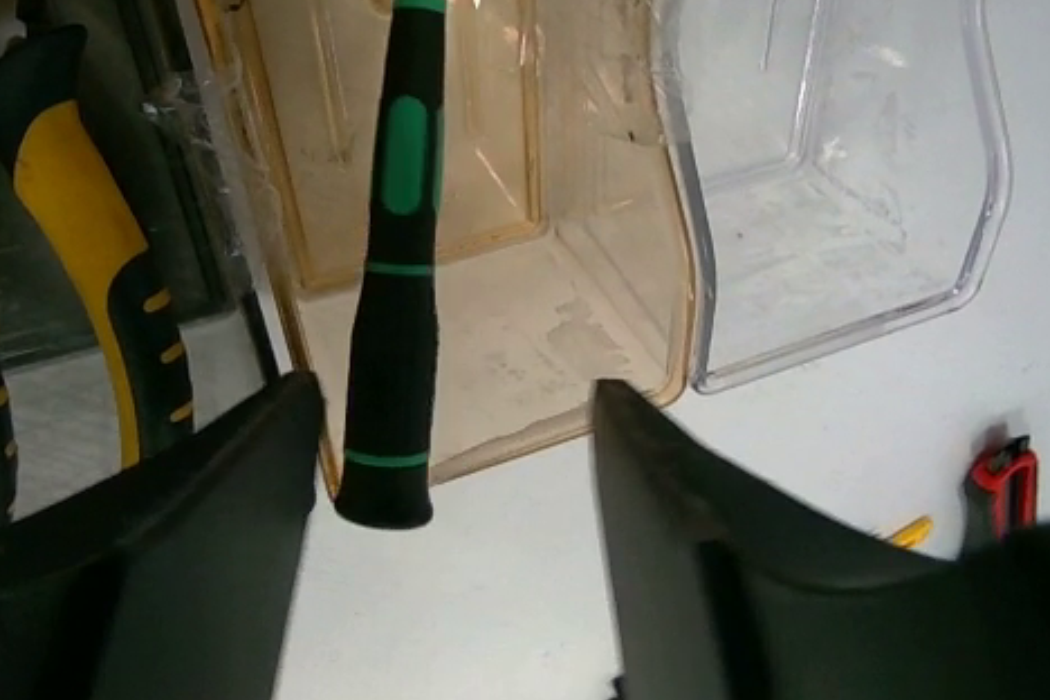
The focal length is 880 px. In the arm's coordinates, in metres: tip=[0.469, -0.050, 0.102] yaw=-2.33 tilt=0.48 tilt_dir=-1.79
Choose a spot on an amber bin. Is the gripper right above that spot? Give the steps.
Amber bin: at (476, 324)
Spot straight below the gripper: (336, 190)
Gap right in the image ≈ 0.024 m
Gap up in the image ≈ -0.030 m
Image right, in the arm's axes = (cos(yaw), sin(yaw)) = (cos(-2.33), sin(-2.33)) = (-0.688, -0.725)
Image up, in the arm's axes = (-sin(yaw), cos(yaw)) = (0.725, -0.688)
Move = gap right × image right + gap up × image up = 0.024 × (-0.688, -0.725) + (-0.030) × (0.725, -0.688) = (-0.038, 0.003) m
Goal = tip + move = (0.469, -0.050) + (-0.038, 0.003) = (0.431, -0.047) m
Distance to move = √((-0.038)² + 0.003²) = 0.038 m
Lined up (within 0.02 m)? 0.038 ≥ 0.02, so no
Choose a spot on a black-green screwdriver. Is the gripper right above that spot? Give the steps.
Black-green screwdriver: at (393, 279)
Spot straight below the gripper: (336, 190)
Gap right in the image ≈ -0.009 m (measured in the arm's xy plane; from this camera angle, the point appears right of the landing spot)
Gap up in the image ≈ 0.022 m (measured in the arm's xy plane; from this camera angle, the point appears below the landing spot)
Image right, in the arm's axes = (cos(yaw), sin(yaw)) = (cos(-2.33), sin(-2.33)) = (-0.688, -0.725)
Image up, in the arm's axes = (-sin(yaw), cos(yaw)) = (0.725, -0.688)
Move = gap right × image right + gap up × image up = -0.009 × (-0.688, -0.725) + 0.022 × (0.725, -0.688) = (0.022, -0.009) m
Goal = tip + move = (0.469, -0.050) + (0.022, -0.009) = (0.491, -0.059) m
Distance to move = √(0.022² + (-0.009)²) = 0.024 m
Lined up (within 0.02 m)? 0.024 ≥ 0.02, so no
